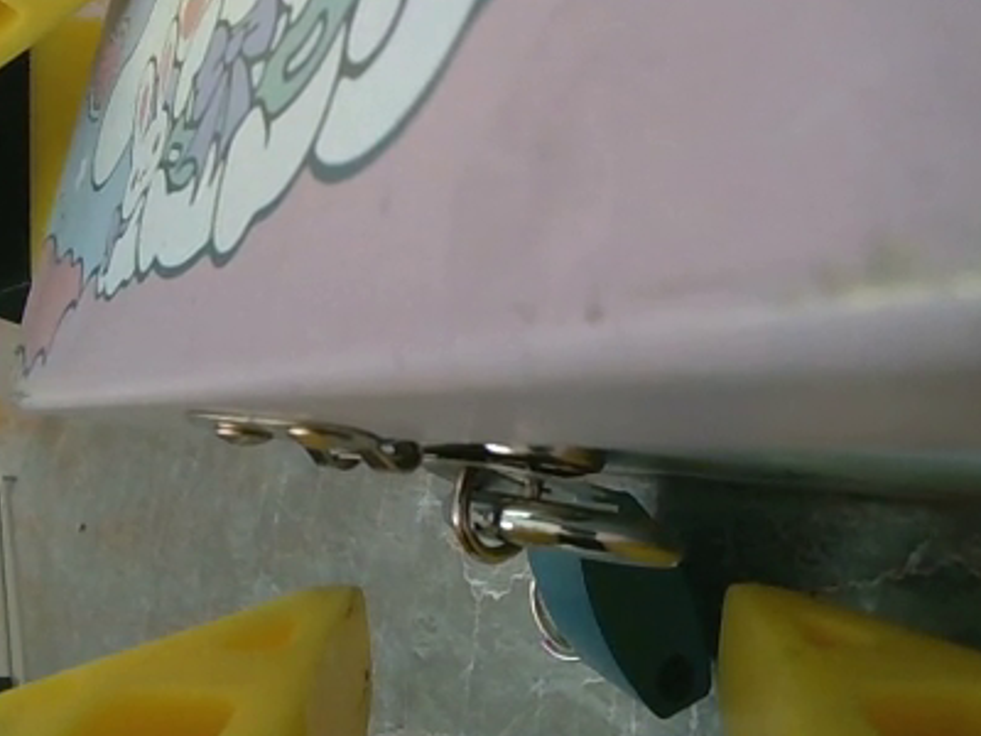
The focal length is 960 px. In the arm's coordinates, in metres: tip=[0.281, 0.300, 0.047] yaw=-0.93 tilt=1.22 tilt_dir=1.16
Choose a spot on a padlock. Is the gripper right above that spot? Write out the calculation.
Padlock: at (626, 634)
Where the gripper would land: (628, 638)
Offset right in the picture ≈ -0.002 m
Offset up in the picture ≈ 0.000 m
Picture right, in the arm's axes = (cos(yaw), sin(yaw)) = (cos(-0.93), sin(-0.93)) = (0.598, -0.802)
Picture up, in the arm's axes = (-sin(yaw), cos(yaw)) = (0.802, 0.598)
Move = offset right × picture right + offset up × picture up = -0.002 × (0.598, -0.802) + 0.000 × (0.802, 0.598) = (-0.001, 0.002) m
Target = tip + move = (0.281, 0.300) + (-0.001, 0.002) = (0.280, 0.302) m
Distance to move = √((-0.001)² + 0.002²) = 0.002 m
Lined up (within 0.02 m)? 0.002 < 0.02, so yes
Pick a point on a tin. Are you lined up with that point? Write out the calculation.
Tin: at (852, 106)
Where the gripper would land: (628, 638)
Offset right in the picture ≈ 0.067 m
Offset up in the picture ≈ 0.003 m
Picture right, in the arm's axes = (cos(yaw), sin(yaw)) = (cos(-0.93), sin(-0.93)) = (0.598, -0.802)
Picture up, in the arm's axes = (-sin(yaw), cos(yaw)) = (0.802, 0.598)
Move = offset right × picture right + offset up × picture up = 0.067 × (0.598, -0.802) + 0.003 × (0.802, 0.598) = (0.042, -0.052) m
Target = tip + move = (0.281, 0.300) + (0.042, -0.052) = (0.323, 0.248) m
Distance to move = √(0.042² + (-0.052)²) = 0.067 m
Lined up (within 0.02 m)? 0.067 ≥ 0.02, so no
